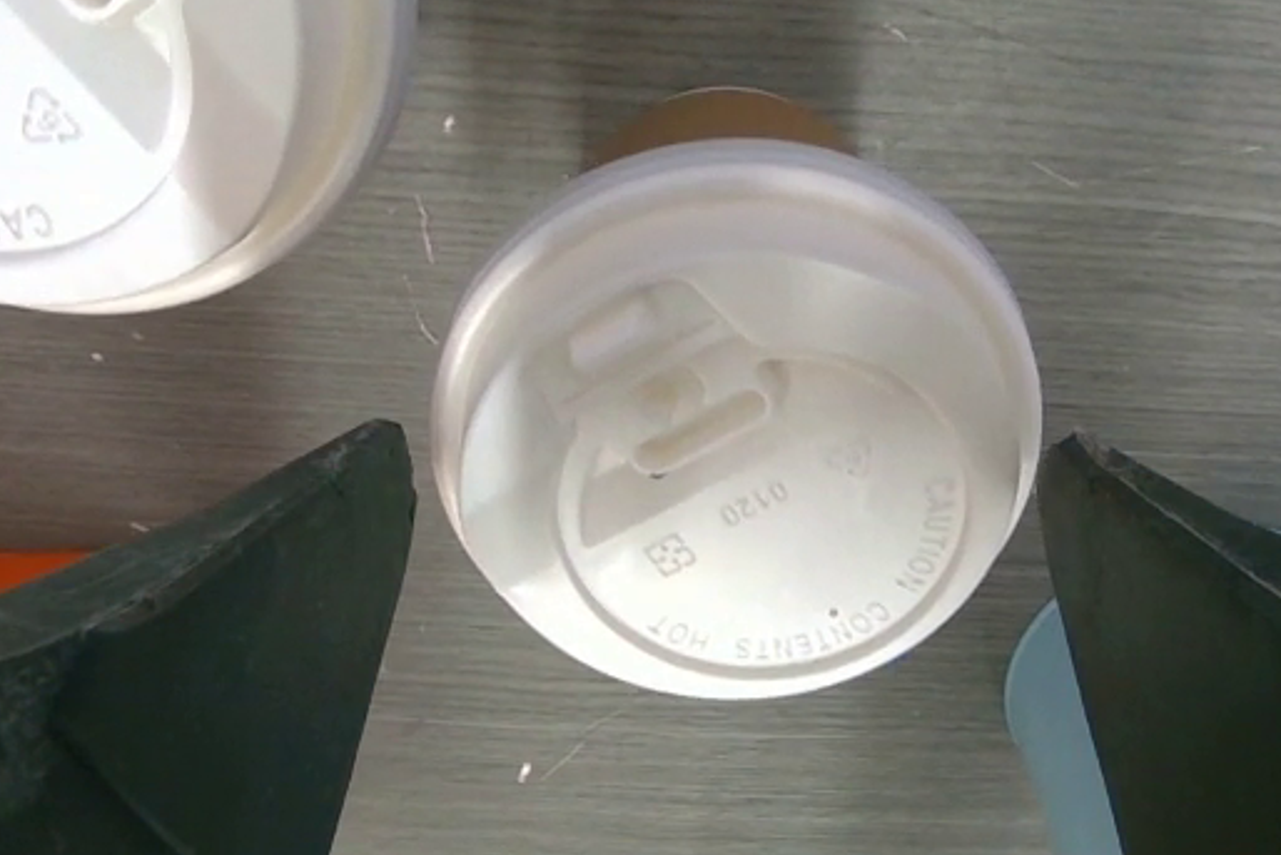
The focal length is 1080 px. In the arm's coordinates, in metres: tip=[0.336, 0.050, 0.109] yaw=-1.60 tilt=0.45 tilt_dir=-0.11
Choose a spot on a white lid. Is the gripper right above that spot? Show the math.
White lid: at (738, 397)
Spot straight below the gripper: (722, 448)
Gap right in the image ≈ 0.003 m
Gap up in the image ≈ 0.009 m
Image right, in the arm's axes = (cos(yaw), sin(yaw)) = (cos(-1.60), sin(-1.60)) = (-0.029, -1.000)
Image up, in the arm's axes = (-sin(yaw), cos(yaw)) = (1.000, -0.029)
Move = gap right * image right + gap up * image up = 0.003 * (-0.029, -1.000) + 0.009 * (1.000, -0.029) = (0.009, -0.003) m
Goal = tip + move = (0.336, 0.050) + (0.009, -0.003) = (0.345, 0.047) m
Length of the move = sqrt(0.009^2 + (-0.003)^2) = 0.009 m
Lined up (within 0.02 m)? 0.009 < 0.02, so yes
